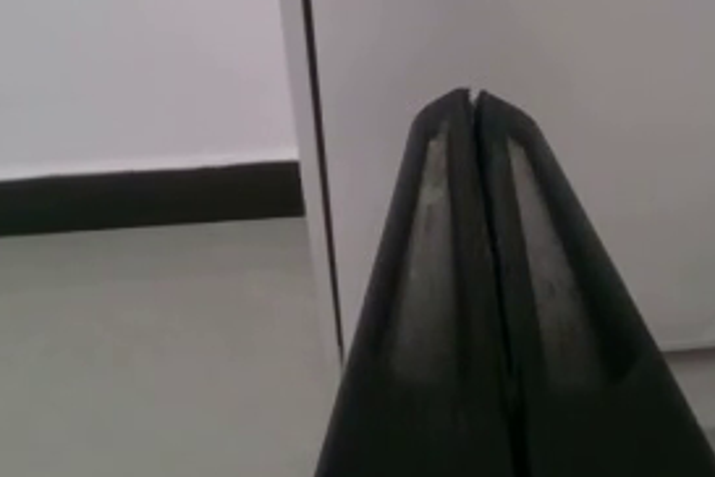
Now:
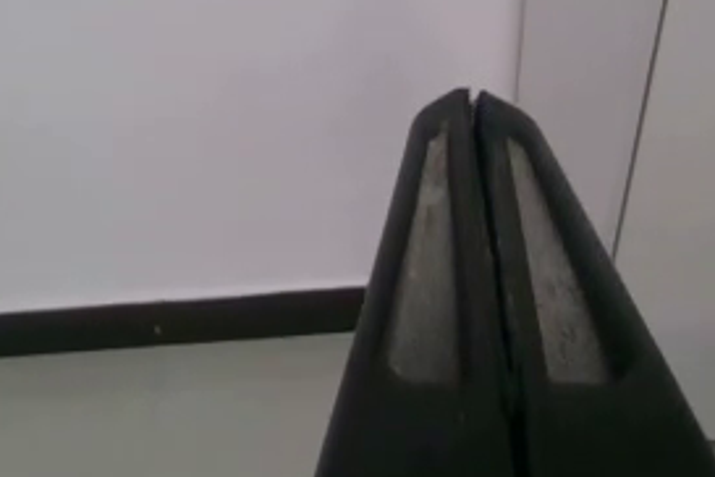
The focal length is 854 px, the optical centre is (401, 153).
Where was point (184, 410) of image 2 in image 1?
out of view
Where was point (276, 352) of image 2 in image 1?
[39, 251]
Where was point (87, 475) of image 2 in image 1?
out of view
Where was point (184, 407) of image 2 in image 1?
out of view
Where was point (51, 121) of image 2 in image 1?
out of view
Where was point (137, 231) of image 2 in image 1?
out of view
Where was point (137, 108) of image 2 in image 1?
out of view
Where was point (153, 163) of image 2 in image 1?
out of view
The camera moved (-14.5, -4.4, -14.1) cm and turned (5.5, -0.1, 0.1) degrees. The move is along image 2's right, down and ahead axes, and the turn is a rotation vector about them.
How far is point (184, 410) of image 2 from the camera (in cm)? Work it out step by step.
In image 1: out of view, so can't triangulate
Depth ≈ 68.7 cm
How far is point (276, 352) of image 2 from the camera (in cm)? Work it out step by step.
In image 1: (39, 251)
Lens distortion: small
Without the rotation = (39, 251) rotated by (-5.5, 0.1, -0.1) degrees = (35, 336)
Shift in x = 35 − 276 = -241 px
Pixels from centre = 35 − 401 = -366 px
Depth = (focal length × move right − pixels from centre × move ahead) ÷ shift = (854 × (-14.5) − (-366) × (-14.1)) ÷ (-241) = (-12383 − 5160.6) ÷ (-241) = -17543.6 ÷ (-241) = 72.8 cm
